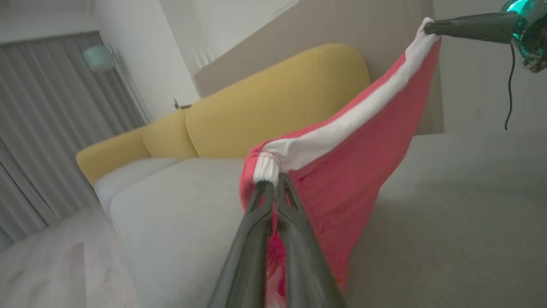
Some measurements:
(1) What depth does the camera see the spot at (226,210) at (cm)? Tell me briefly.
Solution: Maybe 52.9 cm.
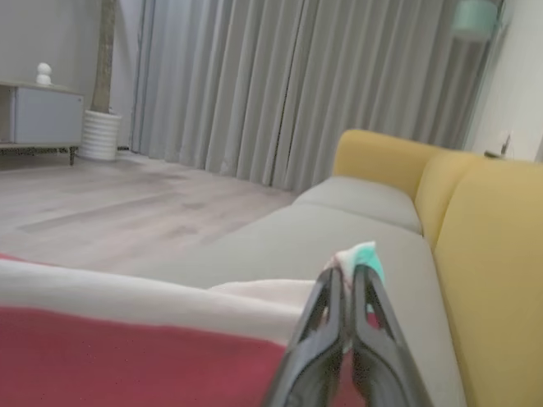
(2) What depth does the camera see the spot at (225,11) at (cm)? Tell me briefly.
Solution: Maybe 368.7 cm.
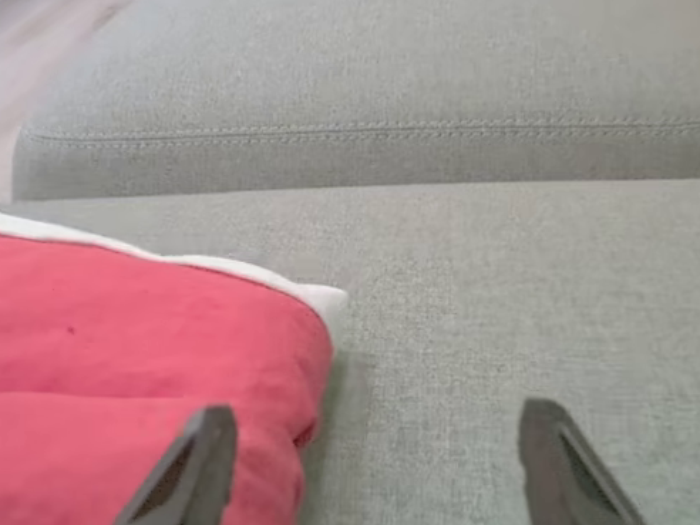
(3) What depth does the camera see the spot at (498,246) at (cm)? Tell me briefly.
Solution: Maybe 27.3 cm.
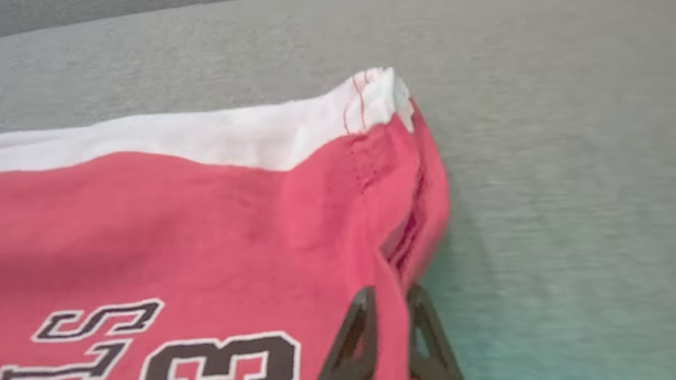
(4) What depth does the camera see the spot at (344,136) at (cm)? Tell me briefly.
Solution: Maybe 14.0 cm.
